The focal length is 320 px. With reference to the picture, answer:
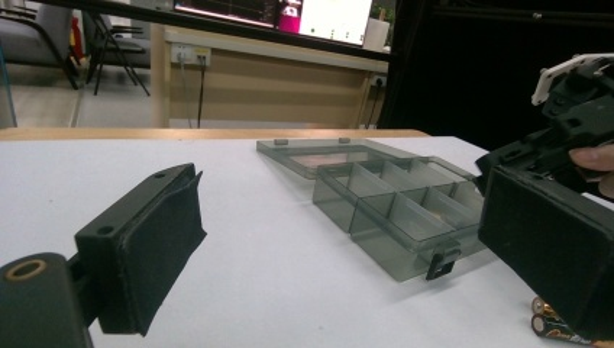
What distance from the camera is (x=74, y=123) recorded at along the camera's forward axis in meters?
2.01

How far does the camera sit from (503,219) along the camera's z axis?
0.305 ft

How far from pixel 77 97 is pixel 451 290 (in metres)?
3.02

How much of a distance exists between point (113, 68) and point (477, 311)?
4.25m

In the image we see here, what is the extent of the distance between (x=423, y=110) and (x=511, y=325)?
138.7cm

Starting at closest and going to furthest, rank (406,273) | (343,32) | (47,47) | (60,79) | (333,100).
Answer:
(406,273)
(333,100)
(343,32)
(47,47)
(60,79)

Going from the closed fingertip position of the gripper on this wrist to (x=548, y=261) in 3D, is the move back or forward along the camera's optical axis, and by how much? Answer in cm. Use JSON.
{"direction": "back", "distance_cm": 3.6}

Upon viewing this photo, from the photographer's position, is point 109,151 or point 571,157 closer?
point 571,157

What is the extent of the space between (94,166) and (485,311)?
0.37m

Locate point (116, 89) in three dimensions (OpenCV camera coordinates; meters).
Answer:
(-1.743, -0.777, 2.855)

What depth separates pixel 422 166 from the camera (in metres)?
0.37

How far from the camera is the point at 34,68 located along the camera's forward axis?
2995 millimetres

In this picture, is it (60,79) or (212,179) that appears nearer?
(212,179)

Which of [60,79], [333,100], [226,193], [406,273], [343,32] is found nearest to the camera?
[406,273]

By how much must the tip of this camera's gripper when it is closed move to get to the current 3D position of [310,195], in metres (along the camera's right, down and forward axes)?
(-0.006, 0.015, 0.228)

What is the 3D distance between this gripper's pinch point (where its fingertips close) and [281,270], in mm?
134

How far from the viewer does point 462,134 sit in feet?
4.17

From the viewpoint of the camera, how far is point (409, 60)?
1489 millimetres

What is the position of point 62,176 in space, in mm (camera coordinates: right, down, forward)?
(-223, 2, 284)

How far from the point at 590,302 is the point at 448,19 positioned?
157.0 cm

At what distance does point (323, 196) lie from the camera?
1.011 feet

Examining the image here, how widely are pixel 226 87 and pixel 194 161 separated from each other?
4.244ft

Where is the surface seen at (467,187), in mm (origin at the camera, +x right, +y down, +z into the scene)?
(170, 14, 334)

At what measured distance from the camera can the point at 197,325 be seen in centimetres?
17.6

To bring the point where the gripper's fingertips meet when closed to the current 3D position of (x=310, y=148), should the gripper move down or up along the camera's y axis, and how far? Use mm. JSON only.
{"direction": "up", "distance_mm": 45}

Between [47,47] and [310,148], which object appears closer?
[310,148]

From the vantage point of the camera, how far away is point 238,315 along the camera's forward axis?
0.19 meters
